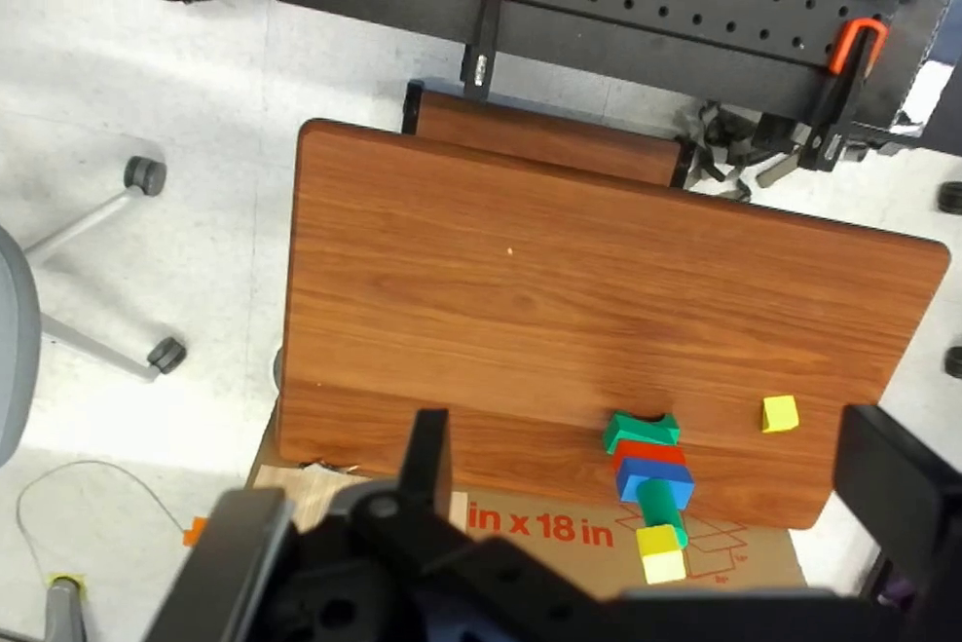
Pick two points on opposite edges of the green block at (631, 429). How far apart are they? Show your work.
Actual size ≈ 7.9 cm
Edge pixels: (603, 434), (677, 423)
Size in the image = √((677 − 603)² + (434 − 423)²) = 75 px
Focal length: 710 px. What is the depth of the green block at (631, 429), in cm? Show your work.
Depth = focal length × actual size ÷ size in the image = 710 × 7.9 ÷ 75 = 74.8 cm
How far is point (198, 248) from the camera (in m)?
1.397
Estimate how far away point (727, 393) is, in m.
0.723
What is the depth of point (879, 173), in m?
1.398
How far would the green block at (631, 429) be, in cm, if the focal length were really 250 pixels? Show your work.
Depth = focal length × actual size ÷ size in the image = 250 × 7.9 ÷ 75 = 26.3 cm
